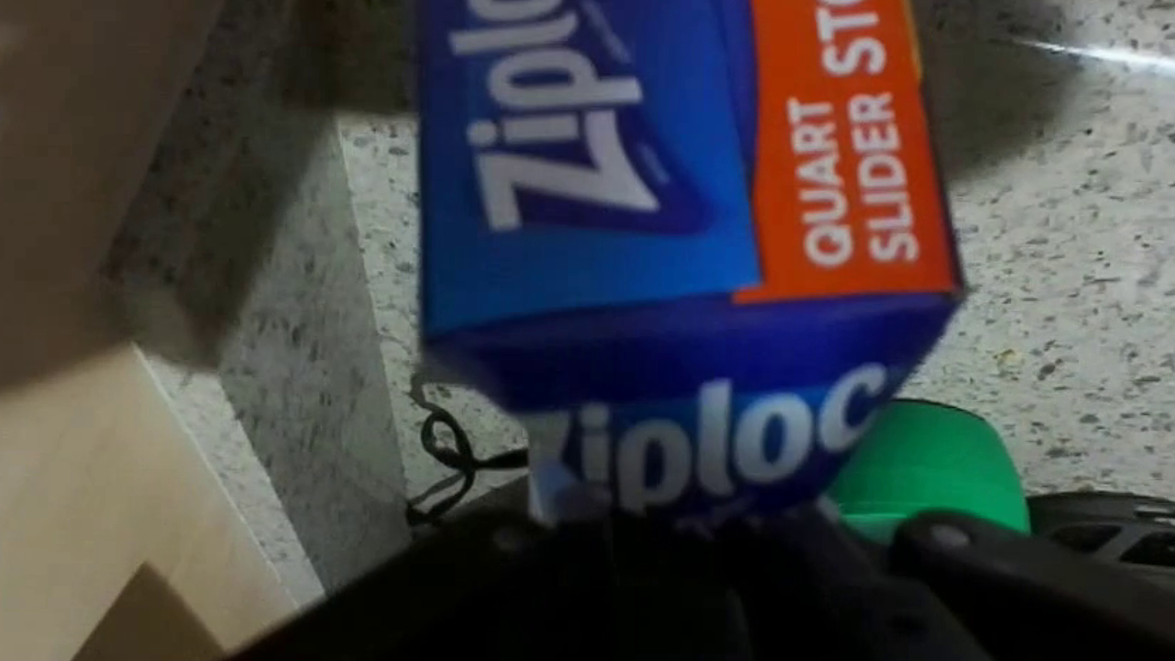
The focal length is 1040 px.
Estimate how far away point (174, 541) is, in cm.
30.6
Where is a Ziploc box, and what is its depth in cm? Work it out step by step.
Position in the image: (696, 283)
Opposite edges: (423, 183), (937, 174)
Size in pixels = sqrt((937 - 423)^2 + (183 - 174)^2) = 514 px
True size ≈ 4.8 cm
Distance from the camera = focal length * true size / size in pixels = 1040 * 4.8 / 514 = 9.7 cm
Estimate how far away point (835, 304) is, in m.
0.09
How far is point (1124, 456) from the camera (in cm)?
40.8
